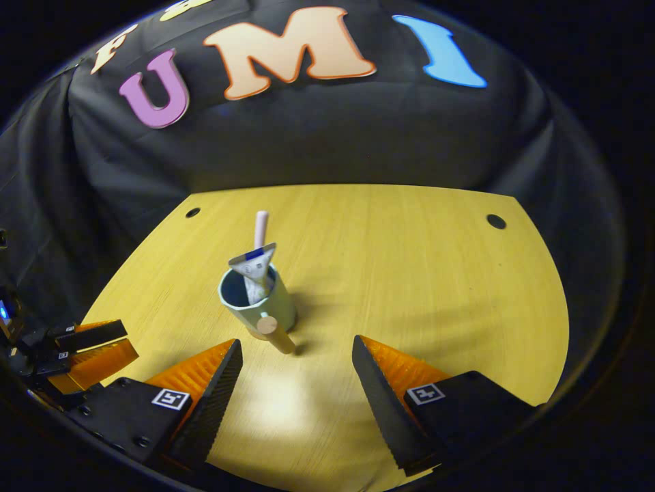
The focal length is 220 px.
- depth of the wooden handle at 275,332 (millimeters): 308
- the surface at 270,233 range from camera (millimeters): 707
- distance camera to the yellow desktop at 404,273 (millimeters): 516
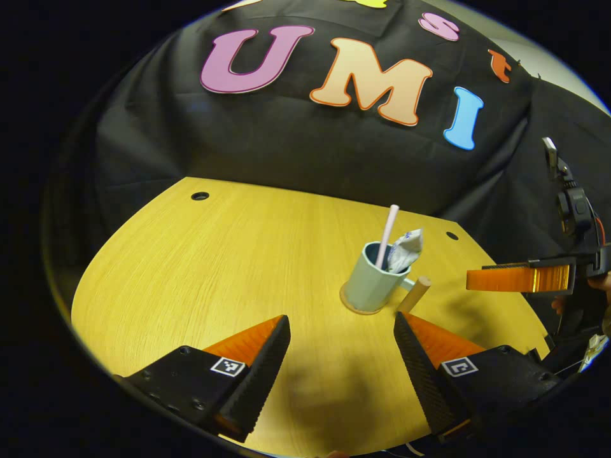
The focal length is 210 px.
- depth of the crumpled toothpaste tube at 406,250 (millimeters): 244
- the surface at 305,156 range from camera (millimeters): 584
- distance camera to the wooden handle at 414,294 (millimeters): 235
